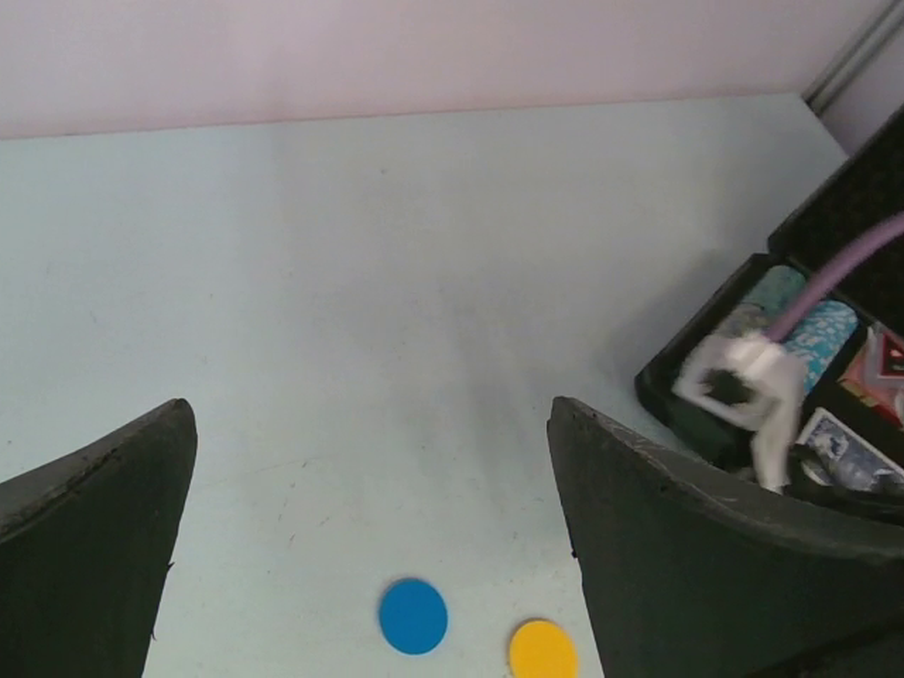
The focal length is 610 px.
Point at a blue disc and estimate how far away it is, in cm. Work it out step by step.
Position in the image: (413, 615)
Edges: (379, 616), (447, 616)
Size in pixels = 447 - 379 = 68 px
Real size ≈ 5.0 cm
Distance from the camera = focal length * real size / size in pixels = 610 * 5.0 / 68 = 44.9 cm
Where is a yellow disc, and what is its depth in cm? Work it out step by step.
Position in the image: (538, 643)
Edges: (509, 649), (574, 649)
Size in pixels = 574 - 509 = 65 px
Real size ≈ 4.9 cm
Distance from the camera = focal length * real size / size in pixels = 610 * 4.9 / 65 = 46.0 cm
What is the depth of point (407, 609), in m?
0.441
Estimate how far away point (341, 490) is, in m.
0.481
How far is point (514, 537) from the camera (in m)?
0.479
